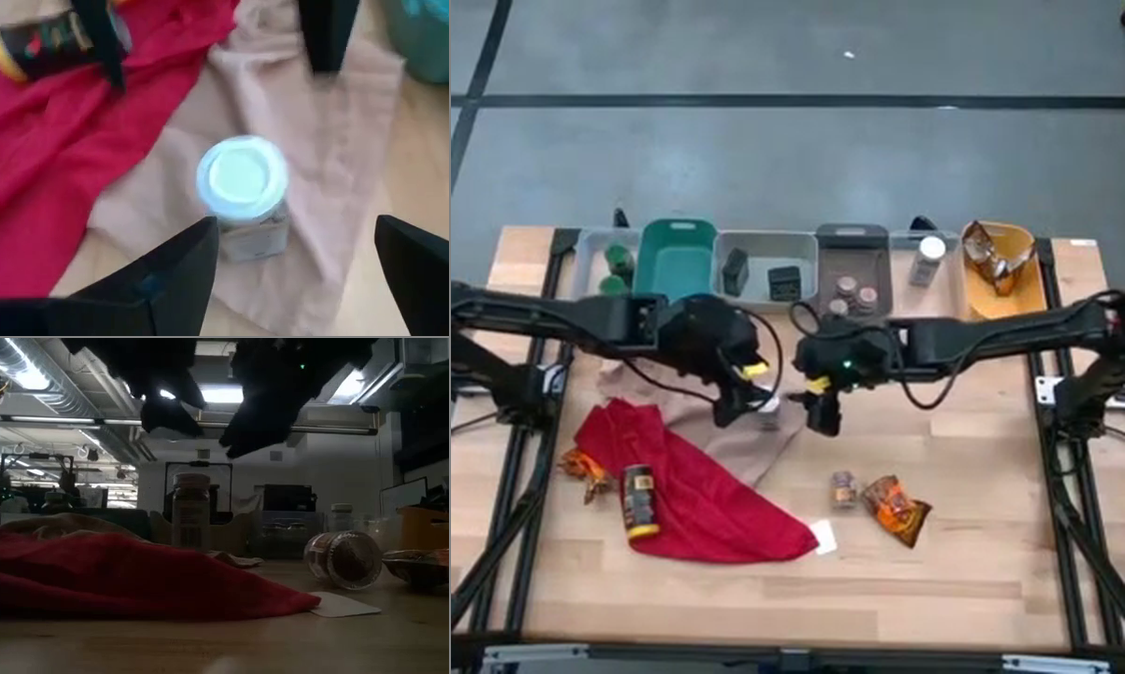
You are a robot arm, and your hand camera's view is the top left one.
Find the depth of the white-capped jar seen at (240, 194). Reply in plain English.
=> The distance from the camera to the white-capped jar seen at (240, 194) comes out to 14.9 cm.
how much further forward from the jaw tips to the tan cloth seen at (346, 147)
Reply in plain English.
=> The fingertips would draw level with the tan cloth seen at (346, 147) after a forward move of 16.8 cm.
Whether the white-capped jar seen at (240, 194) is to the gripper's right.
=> No
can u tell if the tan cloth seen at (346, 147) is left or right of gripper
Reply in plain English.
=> The side of the gripper that the tan cloth seen at (346, 147) is on is the right.
